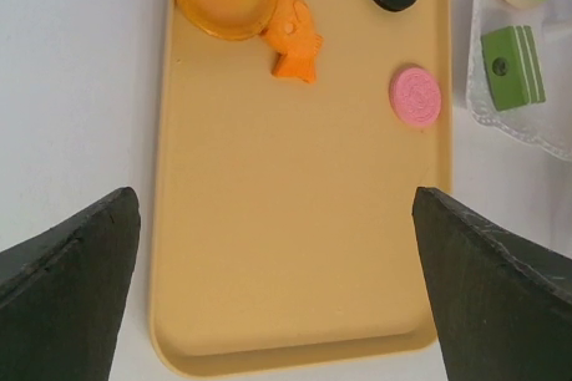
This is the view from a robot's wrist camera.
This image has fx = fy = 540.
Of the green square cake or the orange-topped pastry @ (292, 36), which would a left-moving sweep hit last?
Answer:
the orange-topped pastry
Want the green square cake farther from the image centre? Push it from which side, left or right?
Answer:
left
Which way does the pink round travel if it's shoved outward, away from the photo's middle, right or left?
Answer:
right
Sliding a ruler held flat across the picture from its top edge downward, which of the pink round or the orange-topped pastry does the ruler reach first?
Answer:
the orange-topped pastry
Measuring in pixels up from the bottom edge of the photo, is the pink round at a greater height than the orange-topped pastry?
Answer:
no
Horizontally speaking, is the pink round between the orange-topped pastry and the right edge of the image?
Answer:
yes
